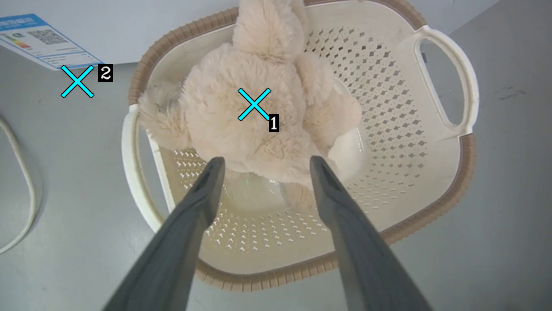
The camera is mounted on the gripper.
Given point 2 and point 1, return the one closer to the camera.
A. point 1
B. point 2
A
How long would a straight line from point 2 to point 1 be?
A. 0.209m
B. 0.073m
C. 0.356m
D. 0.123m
C
